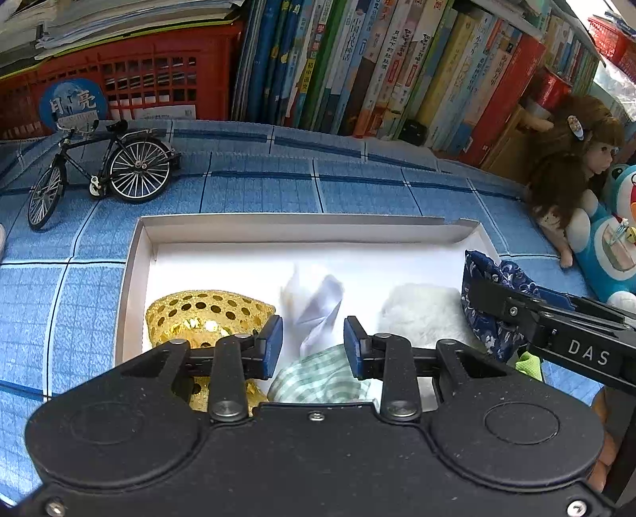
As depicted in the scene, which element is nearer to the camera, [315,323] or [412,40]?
[315,323]

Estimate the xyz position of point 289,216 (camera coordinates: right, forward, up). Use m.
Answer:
(-0.020, 0.218, 0.025)

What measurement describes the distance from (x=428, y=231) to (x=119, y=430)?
26.7 centimetres

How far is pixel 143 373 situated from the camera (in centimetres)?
7.5

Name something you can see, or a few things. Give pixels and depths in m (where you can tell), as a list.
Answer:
- white shallow box (135, 271): 0.172 m
- model bicycle (103, 167): 0.226 m
- red crate (131, 84): 0.219 m
- green checked cloth (322, 378): 0.147 m
- gold perforated pouch (203, 314): 0.149 m
- blue plush (612, 247)

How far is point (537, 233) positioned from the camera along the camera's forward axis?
1.145ft

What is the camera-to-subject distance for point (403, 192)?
1.049ft

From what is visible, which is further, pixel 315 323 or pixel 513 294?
pixel 315 323

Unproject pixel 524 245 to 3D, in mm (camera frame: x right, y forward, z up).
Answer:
(271, 319, 7)

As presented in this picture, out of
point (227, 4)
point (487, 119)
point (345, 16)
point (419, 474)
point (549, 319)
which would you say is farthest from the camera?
point (487, 119)

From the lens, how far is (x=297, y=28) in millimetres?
226

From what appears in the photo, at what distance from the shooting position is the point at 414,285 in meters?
0.202

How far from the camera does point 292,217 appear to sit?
0.718 feet

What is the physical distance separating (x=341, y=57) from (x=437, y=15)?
0.436 ft

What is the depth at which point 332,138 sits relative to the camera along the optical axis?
32.0 centimetres

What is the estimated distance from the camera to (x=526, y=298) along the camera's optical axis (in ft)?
0.383

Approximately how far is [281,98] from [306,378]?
27.5 centimetres

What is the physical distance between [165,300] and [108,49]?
242 mm
